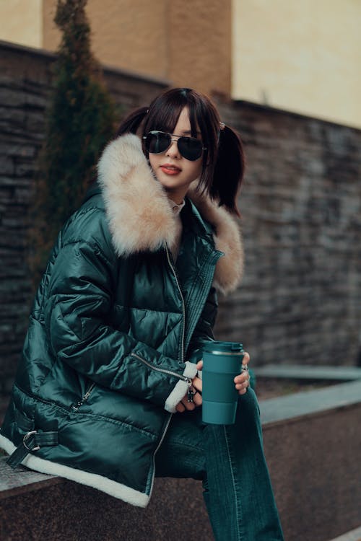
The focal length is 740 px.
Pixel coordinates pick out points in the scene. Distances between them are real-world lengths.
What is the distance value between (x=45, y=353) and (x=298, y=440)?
67.2 inches

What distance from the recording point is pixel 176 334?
7.52 feet

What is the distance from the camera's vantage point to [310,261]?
6984 mm

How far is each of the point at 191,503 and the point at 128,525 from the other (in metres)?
0.44

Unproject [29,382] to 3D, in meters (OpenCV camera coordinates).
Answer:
(-0.45, 0.33, 2.21)

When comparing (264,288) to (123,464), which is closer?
(123,464)

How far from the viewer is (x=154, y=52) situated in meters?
5.45

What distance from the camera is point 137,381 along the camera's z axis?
2127mm

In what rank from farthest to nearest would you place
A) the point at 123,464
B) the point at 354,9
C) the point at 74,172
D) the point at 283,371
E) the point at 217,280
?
the point at 354,9
the point at 283,371
the point at 74,172
the point at 217,280
the point at 123,464

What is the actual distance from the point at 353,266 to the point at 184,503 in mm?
5038

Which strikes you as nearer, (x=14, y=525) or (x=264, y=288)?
(x=14, y=525)

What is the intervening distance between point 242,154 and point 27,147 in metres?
1.94

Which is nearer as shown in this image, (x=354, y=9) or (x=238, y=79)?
(x=238, y=79)

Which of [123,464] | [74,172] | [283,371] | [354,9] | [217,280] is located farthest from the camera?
[354,9]

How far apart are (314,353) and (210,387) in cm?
520

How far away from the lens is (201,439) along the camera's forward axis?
7.67 ft

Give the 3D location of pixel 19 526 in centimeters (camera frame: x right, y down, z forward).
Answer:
(-47, 74, 216)

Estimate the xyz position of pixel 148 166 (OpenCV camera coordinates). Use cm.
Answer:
(-10, -33, 236)

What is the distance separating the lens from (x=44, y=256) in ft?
12.9

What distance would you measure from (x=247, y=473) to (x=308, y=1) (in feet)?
18.3

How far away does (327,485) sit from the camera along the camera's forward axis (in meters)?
3.73

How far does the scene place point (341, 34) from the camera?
716cm

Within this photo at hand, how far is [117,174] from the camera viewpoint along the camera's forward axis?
2.31 meters
